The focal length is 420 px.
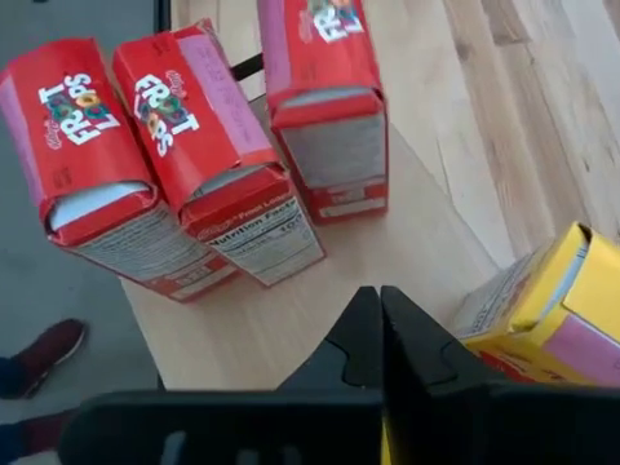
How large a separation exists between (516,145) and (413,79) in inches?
5.08

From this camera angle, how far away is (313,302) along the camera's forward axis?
0.24 m

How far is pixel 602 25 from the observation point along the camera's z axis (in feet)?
1.45

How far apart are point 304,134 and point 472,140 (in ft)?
1.09

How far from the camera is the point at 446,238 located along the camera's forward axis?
0.788 feet

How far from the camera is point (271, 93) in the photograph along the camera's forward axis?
13.5 centimetres

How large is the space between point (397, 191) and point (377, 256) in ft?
0.14

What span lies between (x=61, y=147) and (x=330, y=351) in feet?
0.36

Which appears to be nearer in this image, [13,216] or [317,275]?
[317,275]

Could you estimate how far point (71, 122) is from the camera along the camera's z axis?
13.5 centimetres

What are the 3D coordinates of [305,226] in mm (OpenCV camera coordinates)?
(-2, -3, 184)

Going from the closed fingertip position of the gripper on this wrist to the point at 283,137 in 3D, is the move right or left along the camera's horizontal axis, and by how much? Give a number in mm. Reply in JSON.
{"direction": "left", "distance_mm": 25}

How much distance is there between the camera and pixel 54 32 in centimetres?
174.8

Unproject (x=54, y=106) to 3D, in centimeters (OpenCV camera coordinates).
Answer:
(-8.0, -4.0, 13.6)

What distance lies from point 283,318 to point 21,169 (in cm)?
168.7

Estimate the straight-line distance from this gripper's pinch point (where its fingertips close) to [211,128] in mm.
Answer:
75

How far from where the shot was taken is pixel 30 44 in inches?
68.56

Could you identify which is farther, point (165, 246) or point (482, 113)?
point (482, 113)

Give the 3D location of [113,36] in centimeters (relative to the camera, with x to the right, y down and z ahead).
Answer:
(-78.4, -78.2, 170.8)

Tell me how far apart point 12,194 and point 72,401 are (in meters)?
0.77

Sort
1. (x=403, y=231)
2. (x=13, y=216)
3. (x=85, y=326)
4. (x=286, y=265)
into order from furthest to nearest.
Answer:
(x=13, y=216)
(x=85, y=326)
(x=403, y=231)
(x=286, y=265)

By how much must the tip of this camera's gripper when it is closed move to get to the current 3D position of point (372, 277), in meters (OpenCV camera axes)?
(0.019, 0.006, 0.130)

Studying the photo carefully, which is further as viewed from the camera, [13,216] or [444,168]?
[13,216]

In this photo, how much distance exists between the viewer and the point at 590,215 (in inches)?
14.94

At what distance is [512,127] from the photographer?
0.42m

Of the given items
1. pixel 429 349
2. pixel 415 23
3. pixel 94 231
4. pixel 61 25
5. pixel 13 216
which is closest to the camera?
pixel 429 349

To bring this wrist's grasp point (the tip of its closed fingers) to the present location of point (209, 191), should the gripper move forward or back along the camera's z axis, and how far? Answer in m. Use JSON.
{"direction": "forward", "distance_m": 0.027}
